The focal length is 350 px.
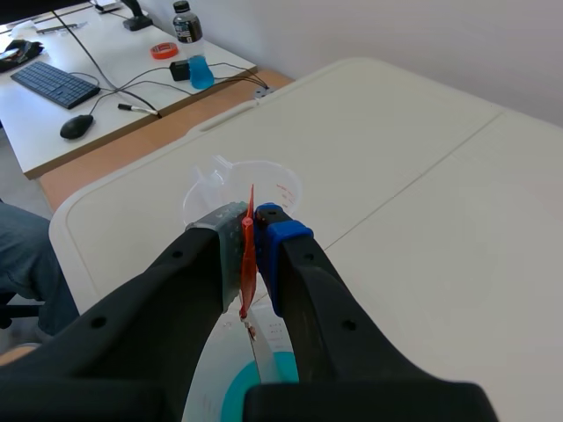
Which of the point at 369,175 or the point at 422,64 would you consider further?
the point at 422,64

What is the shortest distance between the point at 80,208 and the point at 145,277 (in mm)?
387

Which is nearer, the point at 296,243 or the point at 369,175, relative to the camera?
the point at 296,243

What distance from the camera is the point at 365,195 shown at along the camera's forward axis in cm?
37.7

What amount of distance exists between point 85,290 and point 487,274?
0.373 meters

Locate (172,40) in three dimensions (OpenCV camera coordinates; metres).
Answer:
(-0.430, -0.640, 1.296)

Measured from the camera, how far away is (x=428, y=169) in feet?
1.297

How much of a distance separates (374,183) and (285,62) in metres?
0.744

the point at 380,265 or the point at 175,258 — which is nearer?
the point at 175,258

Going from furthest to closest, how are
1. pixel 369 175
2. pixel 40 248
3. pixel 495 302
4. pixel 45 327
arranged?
pixel 45 327, pixel 40 248, pixel 369 175, pixel 495 302

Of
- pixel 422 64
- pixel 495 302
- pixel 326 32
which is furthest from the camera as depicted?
pixel 326 32

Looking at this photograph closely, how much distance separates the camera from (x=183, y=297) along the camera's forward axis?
0.084 m

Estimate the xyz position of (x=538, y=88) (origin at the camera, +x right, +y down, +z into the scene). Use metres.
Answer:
(0.397, -0.190, 0.533)

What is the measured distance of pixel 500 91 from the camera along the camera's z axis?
1.912 ft

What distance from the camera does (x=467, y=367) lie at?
25.2 centimetres

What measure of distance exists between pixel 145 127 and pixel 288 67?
441mm

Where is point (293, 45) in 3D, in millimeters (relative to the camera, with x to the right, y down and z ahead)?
(20, -449, 937)

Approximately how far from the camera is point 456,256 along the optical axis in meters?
0.316

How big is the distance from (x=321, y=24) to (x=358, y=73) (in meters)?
0.343

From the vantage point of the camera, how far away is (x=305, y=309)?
0.077 metres

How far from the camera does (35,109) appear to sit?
3.387 feet

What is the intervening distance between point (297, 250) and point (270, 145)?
1.216ft

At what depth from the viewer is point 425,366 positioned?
0.256m
